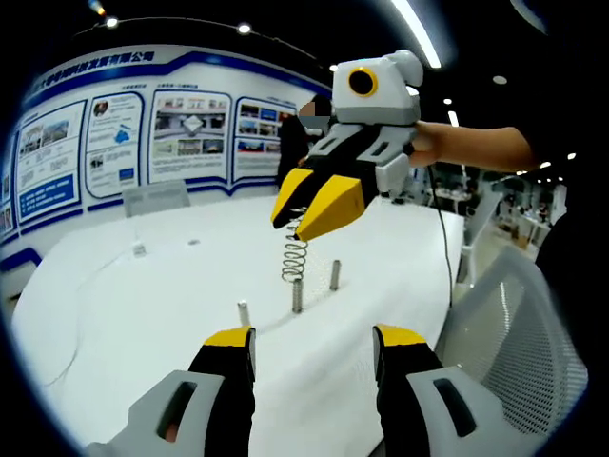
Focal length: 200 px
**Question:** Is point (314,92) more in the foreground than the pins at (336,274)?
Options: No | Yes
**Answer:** No

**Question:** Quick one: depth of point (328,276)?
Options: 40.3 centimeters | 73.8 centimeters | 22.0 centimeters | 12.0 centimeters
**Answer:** 40.3 centimeters

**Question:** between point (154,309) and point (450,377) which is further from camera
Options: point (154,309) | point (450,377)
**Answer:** point (154,309)

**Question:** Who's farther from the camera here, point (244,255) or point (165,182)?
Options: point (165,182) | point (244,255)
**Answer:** point (165,182)

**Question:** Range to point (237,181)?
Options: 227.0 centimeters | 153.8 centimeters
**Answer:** 227.0 centimeters

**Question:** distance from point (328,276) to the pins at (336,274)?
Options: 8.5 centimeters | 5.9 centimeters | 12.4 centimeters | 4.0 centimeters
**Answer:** 5.9 centimeters

